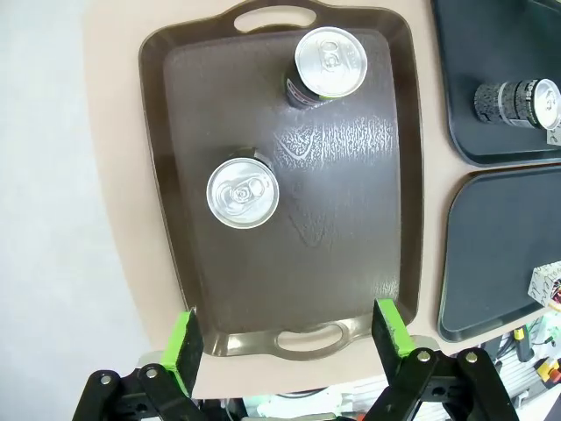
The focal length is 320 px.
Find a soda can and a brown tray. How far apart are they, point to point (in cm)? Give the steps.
Soda can: at (242, 188), depth ~ 21.9 cm
Brown tray: at (336, 249), depth ~ 36.9 cm
Difference across the image ~ 10.4 cm
Depth difference = 36.9 - 21.9 = 15.0 cm
Straight-line distance = sqrt(difference across the image**2 + depth difference**2) = sqrt(10.4**2 + 15.0**2) = 18.3 cm
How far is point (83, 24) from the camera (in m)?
0.256
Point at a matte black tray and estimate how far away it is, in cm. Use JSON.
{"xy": [503, 218], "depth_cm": 38.2}
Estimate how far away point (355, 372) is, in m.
0.447
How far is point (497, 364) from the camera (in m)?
0.699
